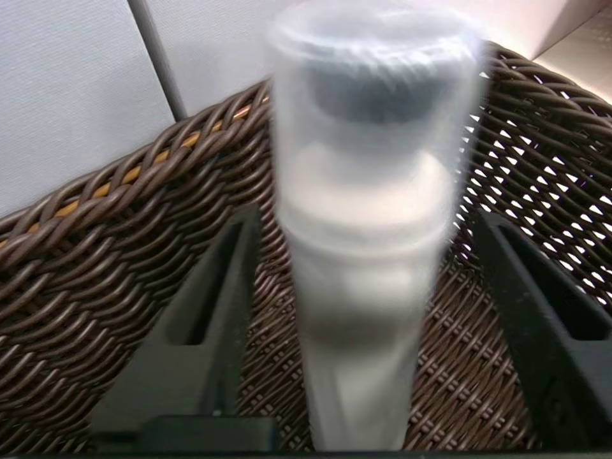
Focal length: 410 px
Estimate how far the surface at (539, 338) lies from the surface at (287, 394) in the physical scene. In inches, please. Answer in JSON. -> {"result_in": 5.0}
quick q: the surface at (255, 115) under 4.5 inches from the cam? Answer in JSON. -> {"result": false}
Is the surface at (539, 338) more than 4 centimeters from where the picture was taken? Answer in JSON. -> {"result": true}
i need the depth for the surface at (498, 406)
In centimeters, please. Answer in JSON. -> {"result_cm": 17.9}
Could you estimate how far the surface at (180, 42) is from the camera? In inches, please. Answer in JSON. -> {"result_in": 5.0}
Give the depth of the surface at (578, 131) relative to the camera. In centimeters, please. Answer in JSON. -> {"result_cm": 14.8}
